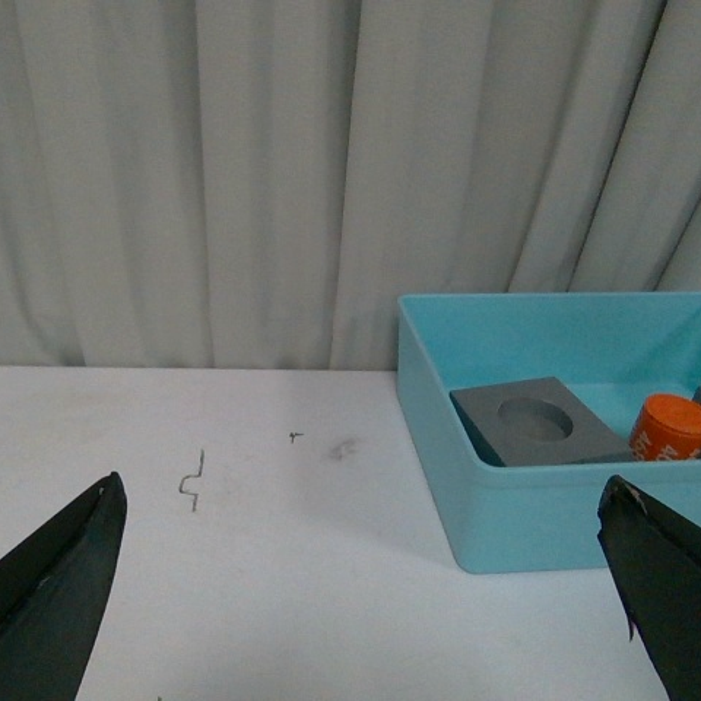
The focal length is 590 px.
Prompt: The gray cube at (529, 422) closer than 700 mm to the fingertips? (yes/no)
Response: Yes.

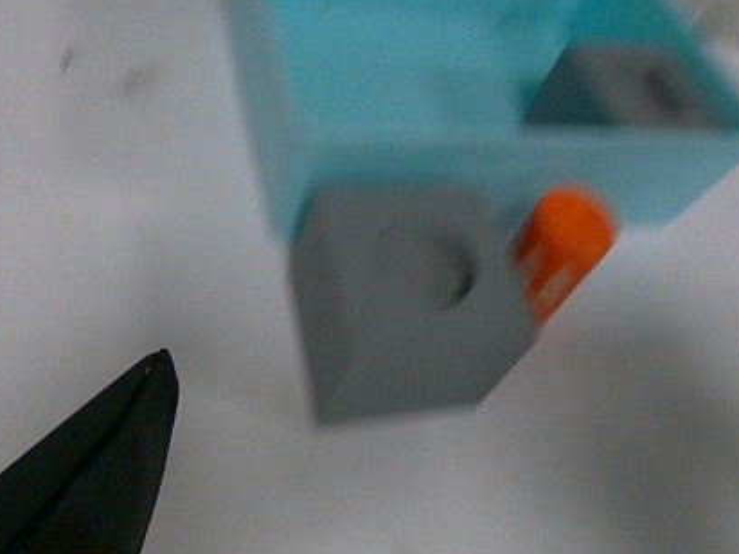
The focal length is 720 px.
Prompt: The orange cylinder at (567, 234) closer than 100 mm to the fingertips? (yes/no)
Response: No.

